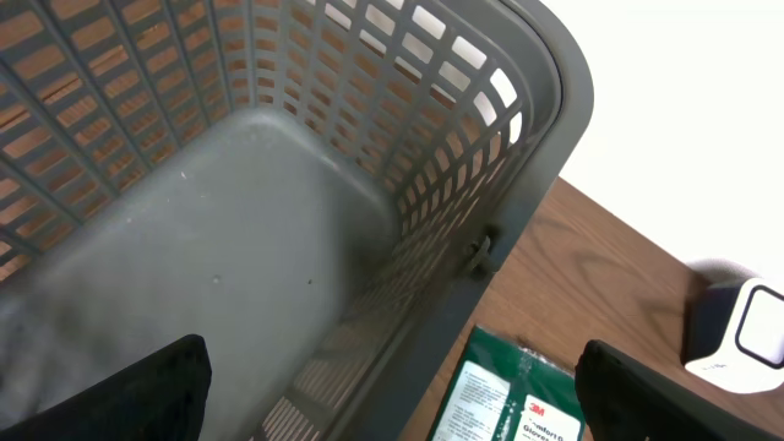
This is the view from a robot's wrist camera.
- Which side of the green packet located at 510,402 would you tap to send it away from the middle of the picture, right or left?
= left
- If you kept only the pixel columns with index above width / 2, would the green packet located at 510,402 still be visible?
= yes
